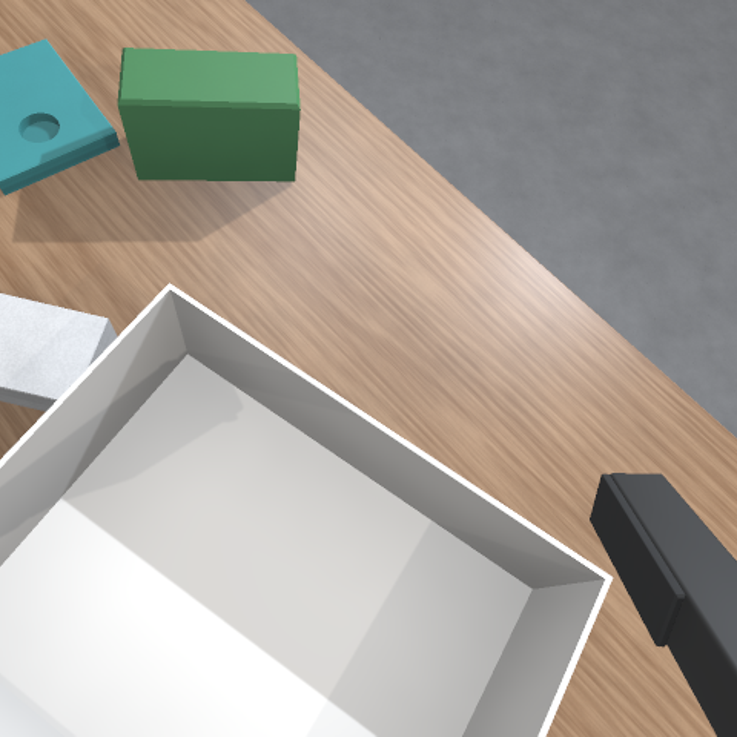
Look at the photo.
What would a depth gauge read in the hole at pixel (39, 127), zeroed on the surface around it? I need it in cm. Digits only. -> 0.4
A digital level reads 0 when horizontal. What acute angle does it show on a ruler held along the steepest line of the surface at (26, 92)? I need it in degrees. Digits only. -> 0
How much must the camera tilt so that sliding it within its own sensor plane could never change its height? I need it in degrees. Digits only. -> 25
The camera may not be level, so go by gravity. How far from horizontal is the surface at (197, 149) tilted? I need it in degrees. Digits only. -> 90
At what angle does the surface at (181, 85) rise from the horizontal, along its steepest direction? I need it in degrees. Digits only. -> 0
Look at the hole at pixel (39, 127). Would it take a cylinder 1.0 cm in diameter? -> yes
